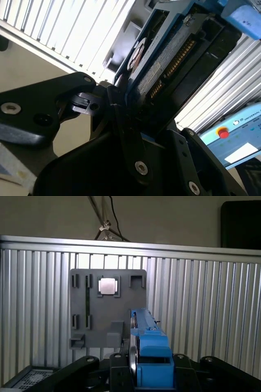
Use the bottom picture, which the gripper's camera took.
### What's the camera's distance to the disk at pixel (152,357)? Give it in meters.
0.112 meters

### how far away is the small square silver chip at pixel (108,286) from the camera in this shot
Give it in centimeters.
42.7 centimeters

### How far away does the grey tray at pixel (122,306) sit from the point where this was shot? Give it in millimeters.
443 millimeters

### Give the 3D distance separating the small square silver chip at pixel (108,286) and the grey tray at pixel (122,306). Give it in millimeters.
68 millimeters

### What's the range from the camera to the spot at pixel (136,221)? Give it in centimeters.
125.4 centimeters

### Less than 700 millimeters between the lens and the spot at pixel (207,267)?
yes

